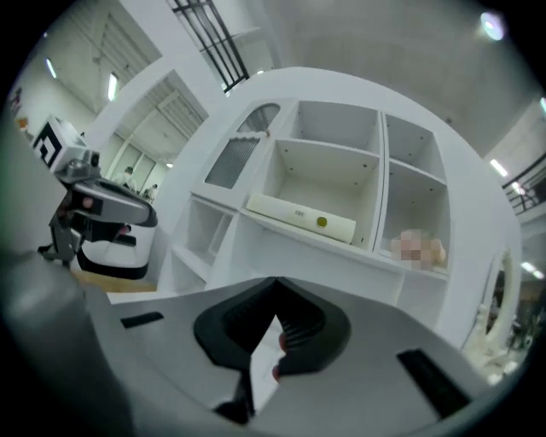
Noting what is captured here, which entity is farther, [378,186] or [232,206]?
[232,206]

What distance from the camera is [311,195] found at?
596 mm

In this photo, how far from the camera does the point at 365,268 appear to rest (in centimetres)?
44.4

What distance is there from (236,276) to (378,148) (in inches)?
29.12

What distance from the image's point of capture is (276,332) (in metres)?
0.46

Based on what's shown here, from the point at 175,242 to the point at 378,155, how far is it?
2.793 feet

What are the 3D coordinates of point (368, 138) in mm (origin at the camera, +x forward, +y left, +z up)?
(529, -489, 404)

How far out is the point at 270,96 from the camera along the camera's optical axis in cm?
110.5

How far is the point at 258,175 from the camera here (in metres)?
0.44

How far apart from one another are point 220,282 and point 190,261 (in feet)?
0.48

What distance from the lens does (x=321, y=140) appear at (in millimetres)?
697

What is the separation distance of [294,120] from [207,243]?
79.3 cm

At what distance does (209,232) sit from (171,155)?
188.88 inches

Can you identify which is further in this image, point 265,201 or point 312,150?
point 312,150

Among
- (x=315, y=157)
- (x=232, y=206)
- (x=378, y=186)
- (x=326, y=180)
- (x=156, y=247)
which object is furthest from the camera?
(x=156, y=247)

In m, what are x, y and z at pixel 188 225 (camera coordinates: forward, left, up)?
(0.523, 0.393, -0.047)

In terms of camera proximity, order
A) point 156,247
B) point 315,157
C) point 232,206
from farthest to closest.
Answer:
point 156,247 → point 315,157 → point 232,206

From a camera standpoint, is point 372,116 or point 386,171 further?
point 372,116

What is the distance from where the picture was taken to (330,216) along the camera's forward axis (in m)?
0.31

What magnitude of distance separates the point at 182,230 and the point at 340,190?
74.5 cm

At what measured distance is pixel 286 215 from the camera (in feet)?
1.15

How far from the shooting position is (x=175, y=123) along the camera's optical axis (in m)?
1.91

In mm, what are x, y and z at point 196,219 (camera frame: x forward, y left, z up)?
(552, 369, -20)
